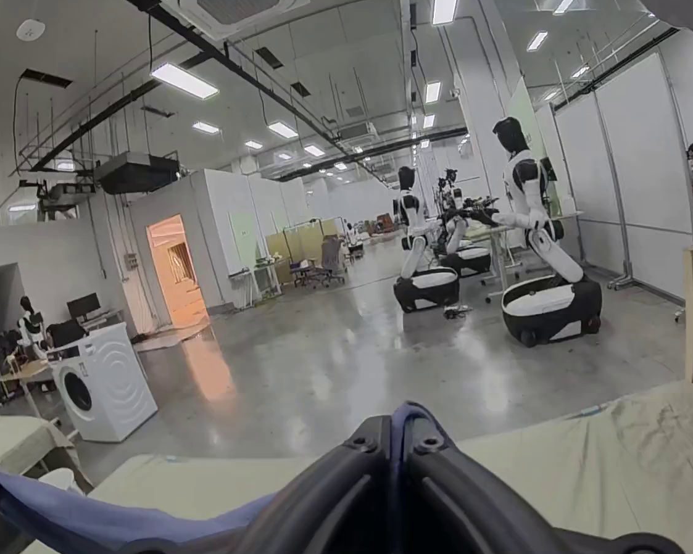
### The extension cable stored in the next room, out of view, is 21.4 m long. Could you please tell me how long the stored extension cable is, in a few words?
21.4 m

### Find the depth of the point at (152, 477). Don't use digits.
Three feet

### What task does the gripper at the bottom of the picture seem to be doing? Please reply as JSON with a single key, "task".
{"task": "holding a piece of blue fabric above a cloth-covered surface"}

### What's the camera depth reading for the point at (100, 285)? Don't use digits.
Twenty-one feet

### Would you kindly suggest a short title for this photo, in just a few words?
Robots in a Spacious Indoor Workspace

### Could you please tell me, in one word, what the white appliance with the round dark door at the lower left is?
Washer

